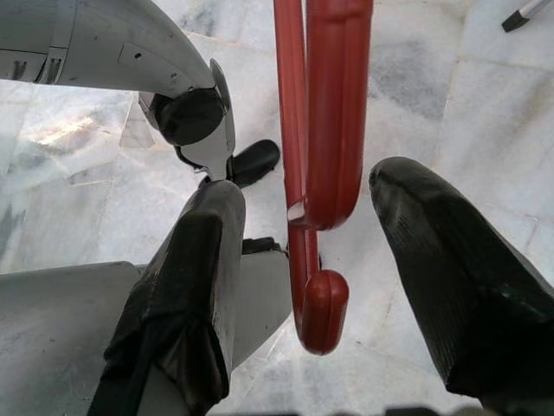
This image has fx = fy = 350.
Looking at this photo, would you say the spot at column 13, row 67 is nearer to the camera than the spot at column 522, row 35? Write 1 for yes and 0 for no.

1

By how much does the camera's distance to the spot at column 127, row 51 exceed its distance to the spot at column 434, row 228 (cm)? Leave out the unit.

20.2

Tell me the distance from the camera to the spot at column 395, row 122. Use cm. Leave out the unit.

67.2

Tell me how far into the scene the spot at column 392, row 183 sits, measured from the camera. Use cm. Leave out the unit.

8.3

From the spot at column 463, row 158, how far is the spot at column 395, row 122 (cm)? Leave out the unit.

14.1

